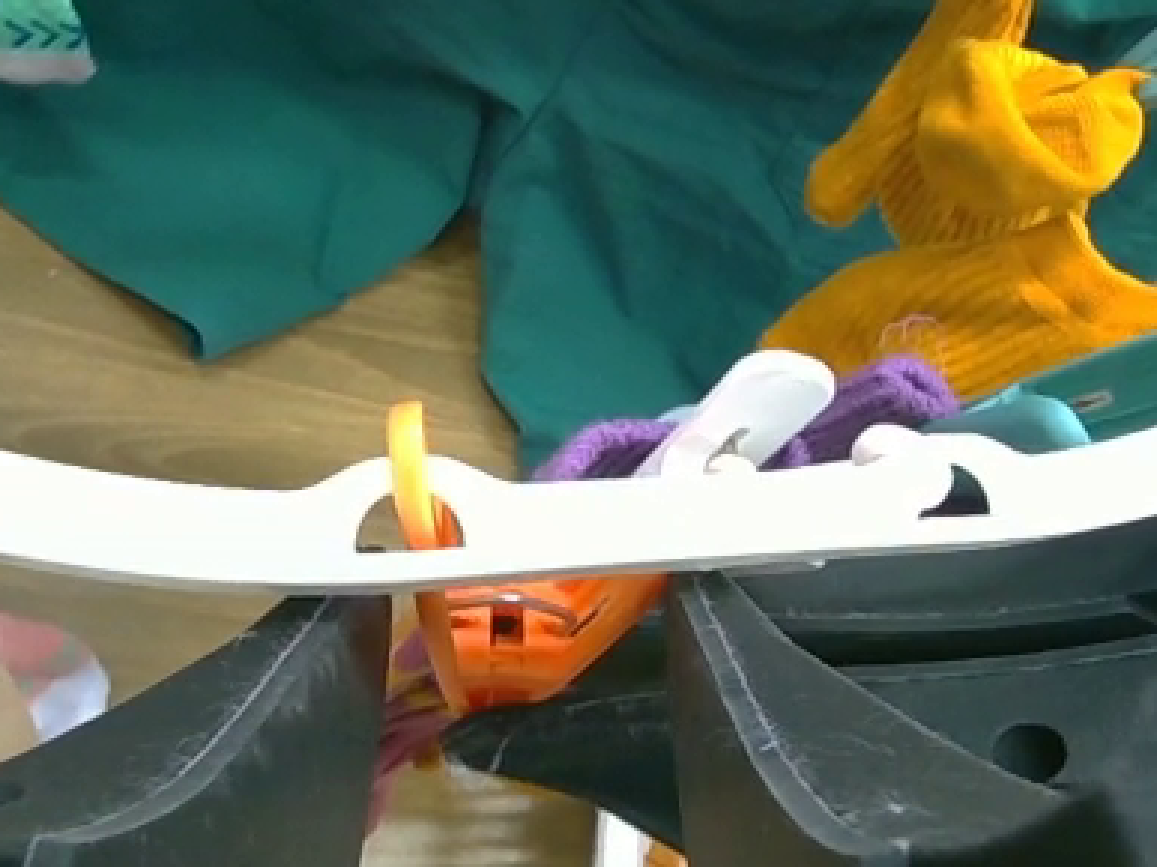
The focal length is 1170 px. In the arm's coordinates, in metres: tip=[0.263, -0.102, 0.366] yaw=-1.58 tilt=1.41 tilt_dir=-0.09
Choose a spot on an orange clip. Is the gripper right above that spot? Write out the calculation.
Orange clip: at (500, 644)
Spot straight below the gripper: (522, 579)
Offset right in the image ≈ -0.001 m
Offset up in the image ≈ -0.007 m
Image right, in the arm's axes = (cos(yaw), sin(yaw)) = (cos(-1.58), sin(-1.58)) = (-0.009, -1.000)
Image up, in the arm's axes = (-sin(yaw), cos(yaw)) = (1.000, -0.009)
Move = offset right × image right + offset up × image up = -0.001 × (-0.009, -1.000) + (-0.007) × (1.000, -0.009) = (-0.007, 0.001) m
Goal = tip + move = (0.263, -0.102) + (-0.007, 0.001) = (0.256, -0.101) m
Length of the move = √((-0.007)² + 0.001²) = 0.007 m
Lined up (within 0.02 m)? 0.007 < 0.02, so yes
